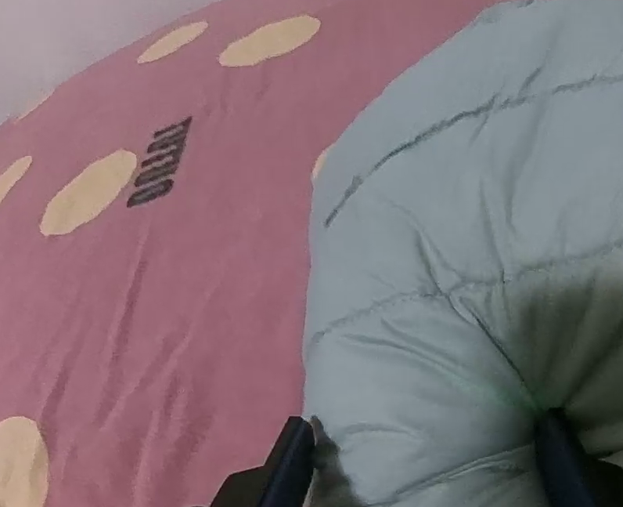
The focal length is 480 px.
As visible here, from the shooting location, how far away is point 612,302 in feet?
0.280

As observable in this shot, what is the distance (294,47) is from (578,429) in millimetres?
402

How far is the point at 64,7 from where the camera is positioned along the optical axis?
690 millimetres

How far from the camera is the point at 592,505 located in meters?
0.063

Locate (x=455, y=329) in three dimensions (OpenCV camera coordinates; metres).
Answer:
(0.032, 0.017, 0.103)

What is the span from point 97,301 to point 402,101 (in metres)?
0.209

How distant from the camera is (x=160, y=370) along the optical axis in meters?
0.207

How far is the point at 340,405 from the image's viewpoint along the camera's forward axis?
110 millimetres

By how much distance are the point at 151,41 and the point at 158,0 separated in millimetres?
108

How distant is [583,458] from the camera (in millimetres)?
77

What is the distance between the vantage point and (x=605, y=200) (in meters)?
0.091

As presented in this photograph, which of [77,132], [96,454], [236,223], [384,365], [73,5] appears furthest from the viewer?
[73,5]

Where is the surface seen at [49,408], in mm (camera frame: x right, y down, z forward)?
(-143, 74, 217)

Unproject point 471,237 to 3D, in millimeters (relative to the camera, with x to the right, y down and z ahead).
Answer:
(37, -4, 108)

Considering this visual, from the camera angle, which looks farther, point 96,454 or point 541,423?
point 96,454

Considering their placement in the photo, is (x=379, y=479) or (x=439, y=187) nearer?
(x=379, y=479)

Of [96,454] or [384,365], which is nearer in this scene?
[384,365]

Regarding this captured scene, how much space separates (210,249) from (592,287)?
0.199 meters

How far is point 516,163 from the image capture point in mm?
106

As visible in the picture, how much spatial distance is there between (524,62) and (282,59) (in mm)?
321

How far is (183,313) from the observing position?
226 mm

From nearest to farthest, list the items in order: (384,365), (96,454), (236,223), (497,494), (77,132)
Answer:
1. (497,494)
2. (384,365)
3. (96,454)
4. (236,223)
5. (77,132)

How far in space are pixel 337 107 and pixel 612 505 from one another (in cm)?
28.4
